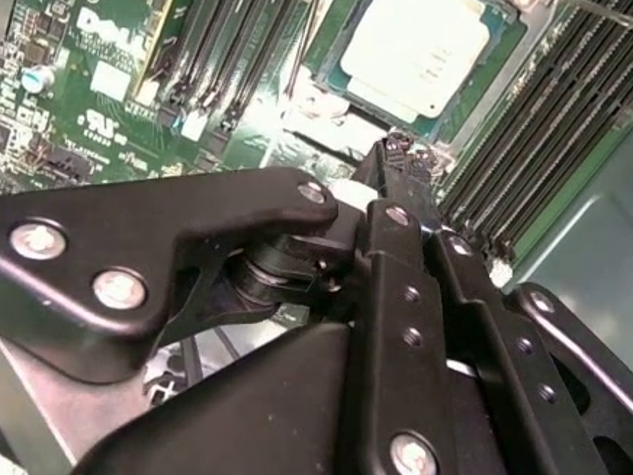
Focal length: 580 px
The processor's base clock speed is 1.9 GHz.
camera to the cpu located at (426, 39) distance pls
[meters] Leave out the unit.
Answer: 0.196
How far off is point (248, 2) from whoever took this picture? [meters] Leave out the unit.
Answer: 0.200
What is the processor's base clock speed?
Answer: The processor's base clock speed is 1.9 GHz.
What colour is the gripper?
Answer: The gripper is black.
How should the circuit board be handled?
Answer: Avoid pressing or scraping its components, and guard against static discharge.
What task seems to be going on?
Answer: Working on a computer motherboard
